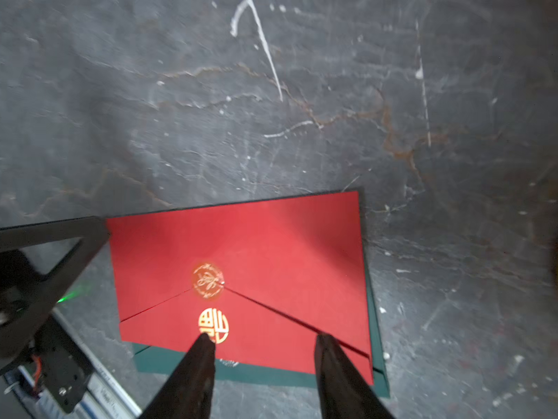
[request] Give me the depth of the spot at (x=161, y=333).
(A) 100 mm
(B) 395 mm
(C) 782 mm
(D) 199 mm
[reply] D
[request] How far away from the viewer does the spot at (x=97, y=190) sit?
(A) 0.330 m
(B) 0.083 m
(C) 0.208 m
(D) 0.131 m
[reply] C
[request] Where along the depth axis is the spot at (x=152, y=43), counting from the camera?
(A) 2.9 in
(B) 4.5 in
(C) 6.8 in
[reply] C
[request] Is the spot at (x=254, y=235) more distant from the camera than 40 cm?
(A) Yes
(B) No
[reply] B
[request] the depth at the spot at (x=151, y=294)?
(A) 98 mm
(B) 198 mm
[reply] B
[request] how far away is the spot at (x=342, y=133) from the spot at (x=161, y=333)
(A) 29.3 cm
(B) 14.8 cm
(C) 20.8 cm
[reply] C
